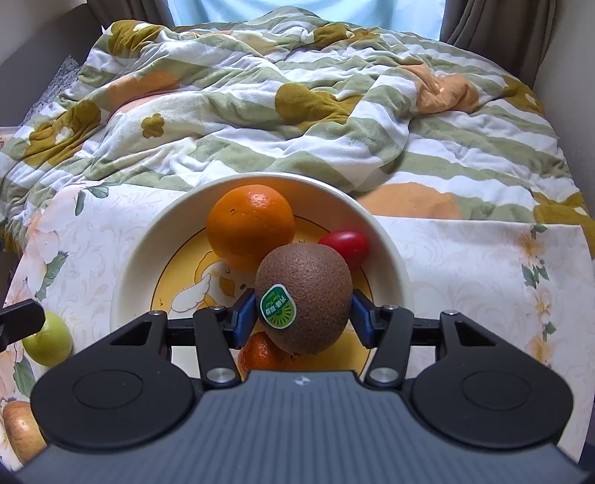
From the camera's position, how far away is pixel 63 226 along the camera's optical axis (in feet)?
0.79

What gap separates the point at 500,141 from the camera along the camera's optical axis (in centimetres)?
50.2

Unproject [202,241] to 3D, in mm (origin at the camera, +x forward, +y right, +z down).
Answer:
(208, -77, 10)

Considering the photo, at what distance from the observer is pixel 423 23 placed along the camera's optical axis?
0.91 meters

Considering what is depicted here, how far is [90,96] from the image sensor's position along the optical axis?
2.012 ft

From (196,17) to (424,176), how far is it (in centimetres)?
139.8

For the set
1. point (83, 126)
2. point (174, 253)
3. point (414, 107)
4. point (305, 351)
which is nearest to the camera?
point (305, 351)

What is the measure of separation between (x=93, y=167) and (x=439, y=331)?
74.7cm

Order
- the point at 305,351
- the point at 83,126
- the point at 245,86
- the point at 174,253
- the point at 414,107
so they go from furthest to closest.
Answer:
the point at 83,126, the point at 245,86, the point at 414,107, the point at 174,253, the point at 305,351

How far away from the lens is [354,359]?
0.521 feet

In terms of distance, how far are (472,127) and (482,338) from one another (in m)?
0.65

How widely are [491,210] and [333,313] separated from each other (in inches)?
15.48

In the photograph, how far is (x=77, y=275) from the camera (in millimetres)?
207

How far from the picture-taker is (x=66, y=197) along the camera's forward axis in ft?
0.86

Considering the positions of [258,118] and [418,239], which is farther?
[258,118]

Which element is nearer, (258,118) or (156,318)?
(156,318)

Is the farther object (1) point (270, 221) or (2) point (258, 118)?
(2) point (258, 118)

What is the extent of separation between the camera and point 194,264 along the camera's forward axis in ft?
0.66

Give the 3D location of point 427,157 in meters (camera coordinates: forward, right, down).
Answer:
(0.498, 0.252, -0.142)

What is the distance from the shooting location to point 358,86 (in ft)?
1.94

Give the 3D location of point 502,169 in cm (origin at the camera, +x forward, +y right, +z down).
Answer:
(45.7, 42.1, -12.3)

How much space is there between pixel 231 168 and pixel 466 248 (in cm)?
40.6

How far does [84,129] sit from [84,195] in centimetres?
63.6
